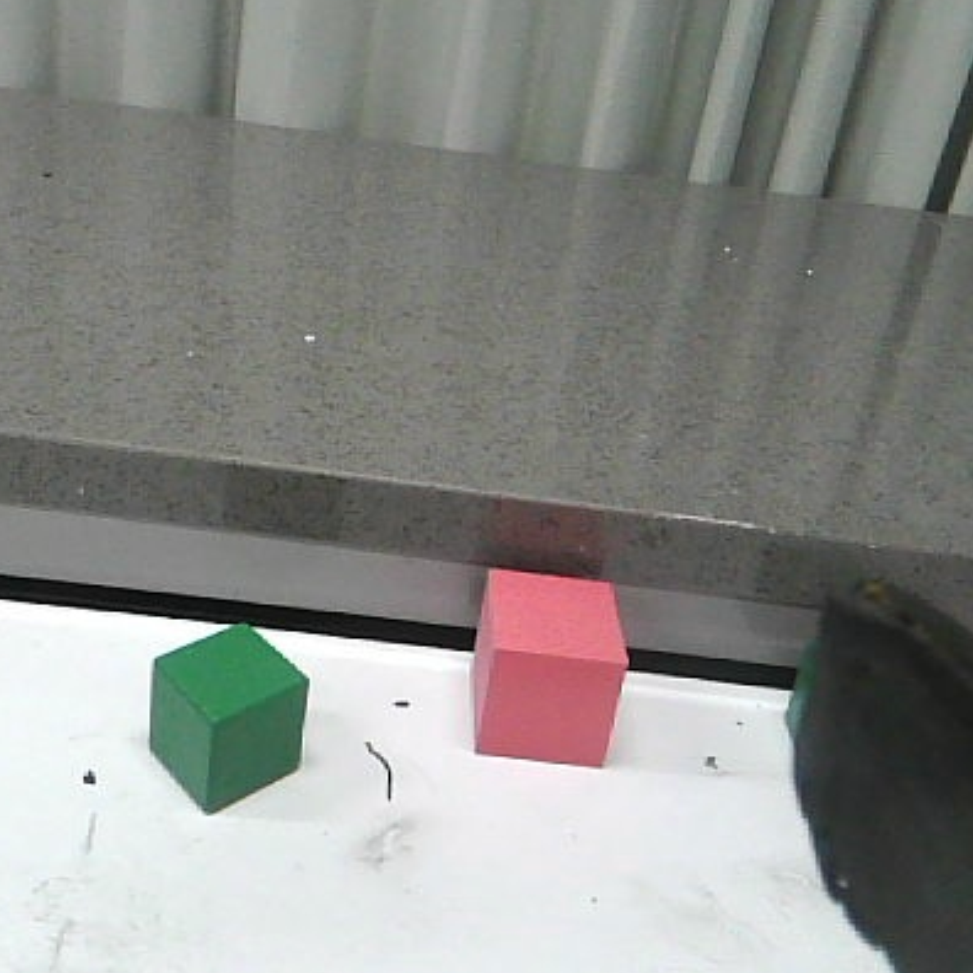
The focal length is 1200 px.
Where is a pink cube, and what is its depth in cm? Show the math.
Location: (546, 649)
Edge pixels: (539, 757), (561, 577)
Size in pixels = √((561 - 539)² + (757 - 577)²) = 181 px
Physical size ≈ 8.2 cm
Distance = focal length · physical size / size in pixels = 1200 · 8.2 / 181 = 54.4 cm
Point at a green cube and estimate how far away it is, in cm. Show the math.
Location: (224, 691)
Edge pixels: (152, 751), (304, 675)
Size in pixels = √((304 - 152)² + (751 - 675)²) = 170 px
Physical size ≈ 7.4 cm
Distance = focal length · physical size / size in pixels = 1200 · 7.4 / 170 = 52.2 cm
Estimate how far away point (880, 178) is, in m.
1.131
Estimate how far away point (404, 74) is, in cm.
112.4
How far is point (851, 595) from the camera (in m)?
0.092
